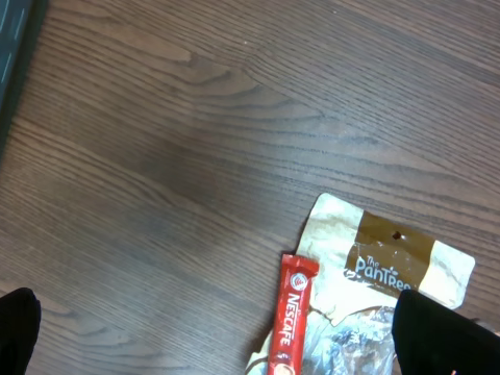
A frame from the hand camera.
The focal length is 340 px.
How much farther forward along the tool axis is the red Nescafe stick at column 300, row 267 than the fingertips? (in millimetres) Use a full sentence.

The approach depth from the fingertips to the red Nescafe stick at column 300, row 267 is about 174 mm.

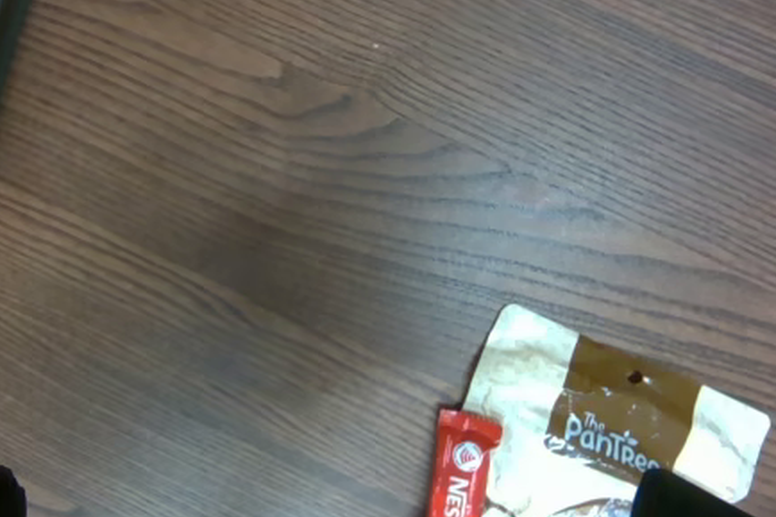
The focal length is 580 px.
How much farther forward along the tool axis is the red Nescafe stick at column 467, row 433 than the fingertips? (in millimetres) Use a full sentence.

The approach depth from the fingertips to the red Nescafe stick at column 467, row 433 is about 174 mm.

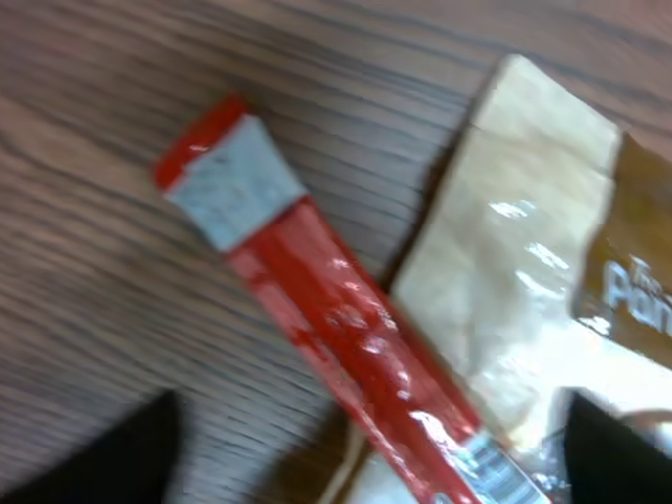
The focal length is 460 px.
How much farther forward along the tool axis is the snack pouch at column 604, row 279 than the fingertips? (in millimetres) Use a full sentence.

The approach depth from the fingertips to the snack pouch at column 604, row 279 is about 45 mm.

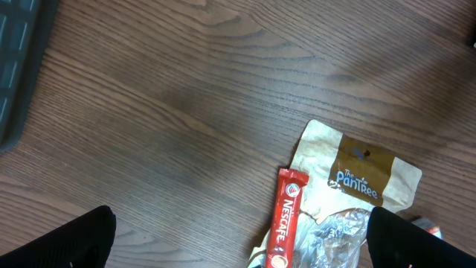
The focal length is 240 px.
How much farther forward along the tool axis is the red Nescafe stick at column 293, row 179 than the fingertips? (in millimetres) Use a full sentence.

The approach depth from the fingertips to the red Nescafe stick at column 293, row 179 is about 154 mm.

